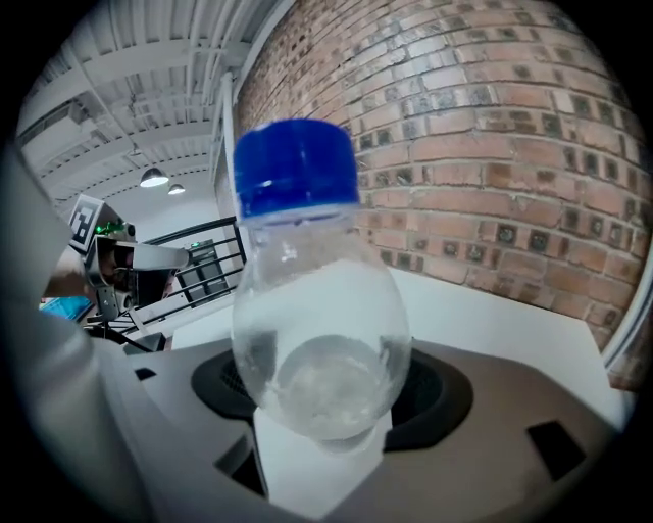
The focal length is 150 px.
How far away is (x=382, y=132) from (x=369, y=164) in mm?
105

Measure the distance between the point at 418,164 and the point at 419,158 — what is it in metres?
0.02

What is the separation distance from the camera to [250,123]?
3.439ft

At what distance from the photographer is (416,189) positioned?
353 millimetres

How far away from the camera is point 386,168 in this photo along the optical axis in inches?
15.53

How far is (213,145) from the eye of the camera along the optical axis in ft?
8.40

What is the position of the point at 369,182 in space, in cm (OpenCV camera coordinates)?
(14.1, -24.2, 45.1)

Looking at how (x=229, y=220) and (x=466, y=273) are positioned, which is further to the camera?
(x=229, y=220)

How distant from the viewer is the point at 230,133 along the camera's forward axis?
45.58 inches

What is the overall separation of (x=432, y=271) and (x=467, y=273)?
9.8 centimetres

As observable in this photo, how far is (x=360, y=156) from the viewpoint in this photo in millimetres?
442

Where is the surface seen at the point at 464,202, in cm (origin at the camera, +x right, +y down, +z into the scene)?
(32.4, -13.0, 27.5)

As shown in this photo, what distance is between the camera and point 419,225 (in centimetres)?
37.9

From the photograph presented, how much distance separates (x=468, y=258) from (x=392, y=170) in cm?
31.3

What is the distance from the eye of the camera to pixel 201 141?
2.47 m

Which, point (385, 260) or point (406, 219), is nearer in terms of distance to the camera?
point (406, 219)

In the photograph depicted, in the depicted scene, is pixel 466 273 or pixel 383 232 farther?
pixel 383 232

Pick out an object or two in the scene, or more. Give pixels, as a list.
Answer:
- blurred grey mass (42,409)
